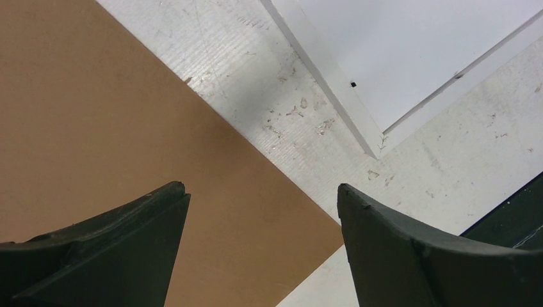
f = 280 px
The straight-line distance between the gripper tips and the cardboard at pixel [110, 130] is 181 mm.
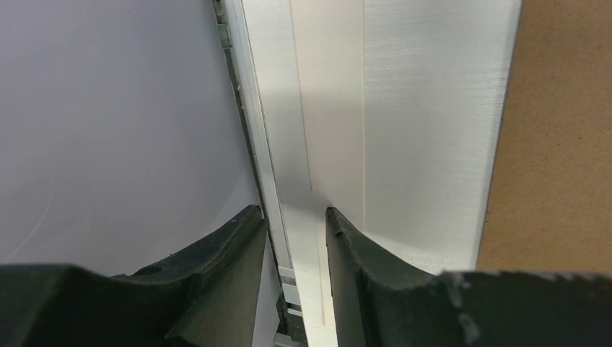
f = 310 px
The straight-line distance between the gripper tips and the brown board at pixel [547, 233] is 103 mm.
